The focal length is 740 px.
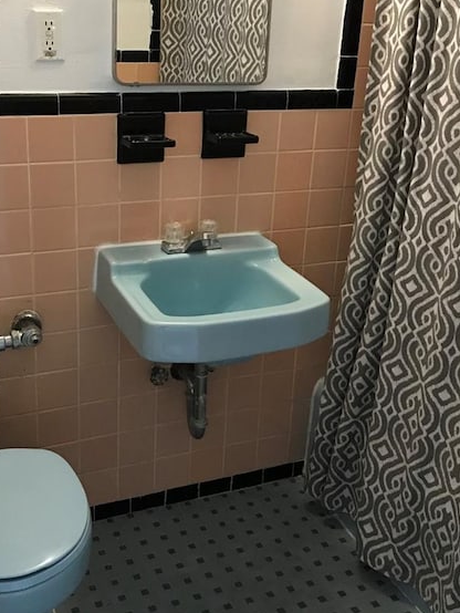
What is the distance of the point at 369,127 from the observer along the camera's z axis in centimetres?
187

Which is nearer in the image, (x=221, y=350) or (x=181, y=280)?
(x=221, y=350)

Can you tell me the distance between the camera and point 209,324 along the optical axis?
60.3 inches

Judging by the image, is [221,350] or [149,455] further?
[149,455]

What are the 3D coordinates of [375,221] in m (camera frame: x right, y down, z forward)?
(0.36, -0.21, 1.85)

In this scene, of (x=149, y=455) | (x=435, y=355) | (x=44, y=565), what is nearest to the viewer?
(x=44, y=565)

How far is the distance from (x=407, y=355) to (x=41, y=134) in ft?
3.29

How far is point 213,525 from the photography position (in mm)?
2183

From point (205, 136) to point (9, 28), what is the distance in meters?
0.53

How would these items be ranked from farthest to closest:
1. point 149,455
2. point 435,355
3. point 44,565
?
point 149,455, point 435,355, point 44,565

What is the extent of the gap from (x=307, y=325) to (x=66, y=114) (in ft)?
2.39

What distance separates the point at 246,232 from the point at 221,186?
154 millimetres

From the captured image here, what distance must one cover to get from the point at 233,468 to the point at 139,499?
0.30 metres

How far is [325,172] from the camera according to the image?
2023 mm

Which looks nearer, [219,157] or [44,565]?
[44,565]

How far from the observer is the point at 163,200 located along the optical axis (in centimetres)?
186

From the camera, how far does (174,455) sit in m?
2.19

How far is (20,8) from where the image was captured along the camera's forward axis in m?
1.55

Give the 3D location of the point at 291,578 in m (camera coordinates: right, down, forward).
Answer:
(0.16, 0.72, 2.01)

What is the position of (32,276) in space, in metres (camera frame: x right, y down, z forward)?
(-0.48, -0.07, 1.78)

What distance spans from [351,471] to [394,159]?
0.89 metres

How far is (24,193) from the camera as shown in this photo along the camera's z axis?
169 centimetres

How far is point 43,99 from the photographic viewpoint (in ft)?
5.34
